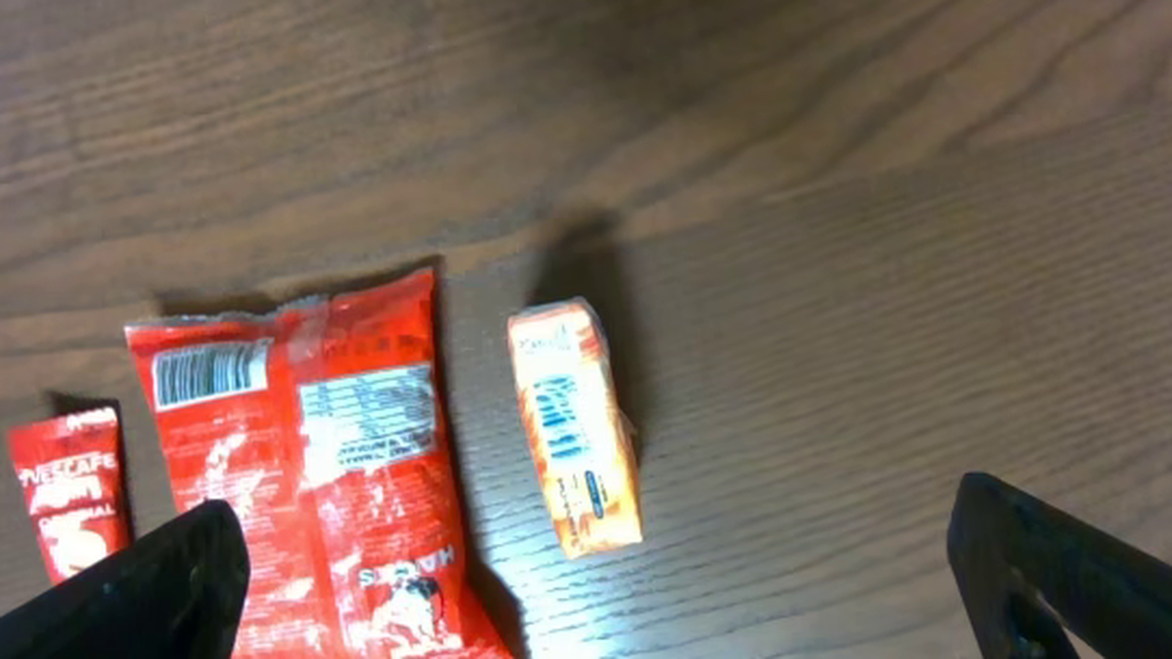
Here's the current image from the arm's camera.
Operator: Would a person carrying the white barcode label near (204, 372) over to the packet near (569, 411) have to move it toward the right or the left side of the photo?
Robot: right
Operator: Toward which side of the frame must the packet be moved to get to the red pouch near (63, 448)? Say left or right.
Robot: left
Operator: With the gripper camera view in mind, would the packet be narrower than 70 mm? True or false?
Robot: true
